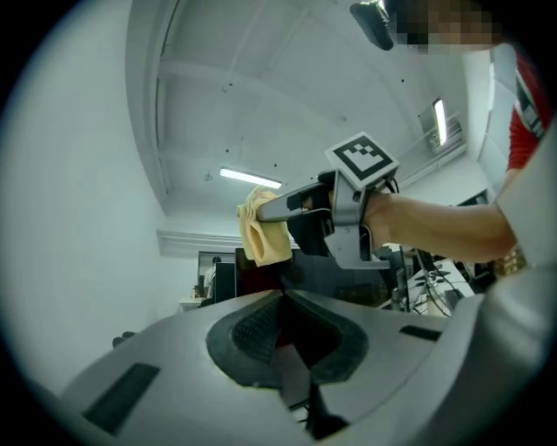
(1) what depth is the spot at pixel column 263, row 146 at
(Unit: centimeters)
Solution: Approx. 243.5 centimeters
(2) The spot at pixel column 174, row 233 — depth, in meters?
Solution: Approx. 2.363 meters
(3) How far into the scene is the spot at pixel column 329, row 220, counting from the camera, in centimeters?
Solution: Approx. 15.8 centimeters
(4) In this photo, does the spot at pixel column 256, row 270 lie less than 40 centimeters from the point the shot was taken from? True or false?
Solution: True
